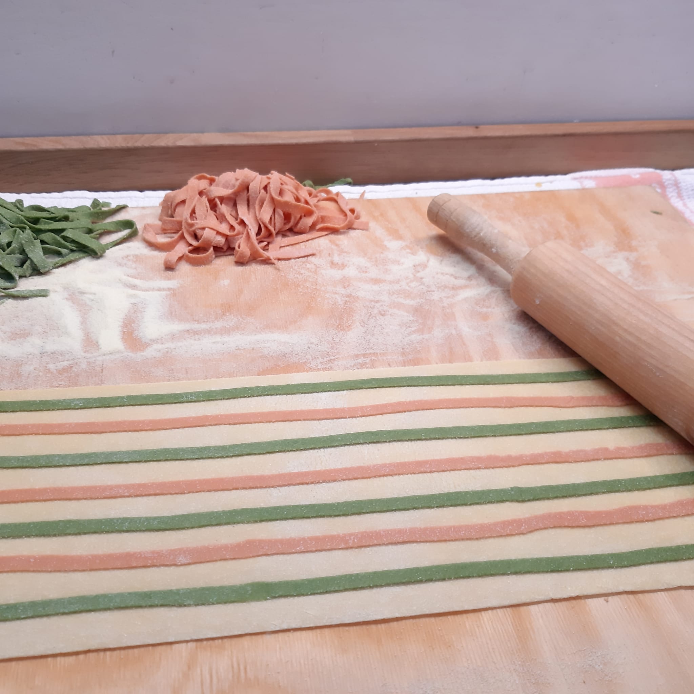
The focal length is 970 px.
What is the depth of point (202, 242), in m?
0.761
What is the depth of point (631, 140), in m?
0.903
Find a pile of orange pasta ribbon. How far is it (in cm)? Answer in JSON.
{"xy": [246, 219], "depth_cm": 77.8}
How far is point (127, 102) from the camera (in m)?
0.819
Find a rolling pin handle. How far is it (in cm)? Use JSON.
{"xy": [474, 232], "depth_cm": 75.8}
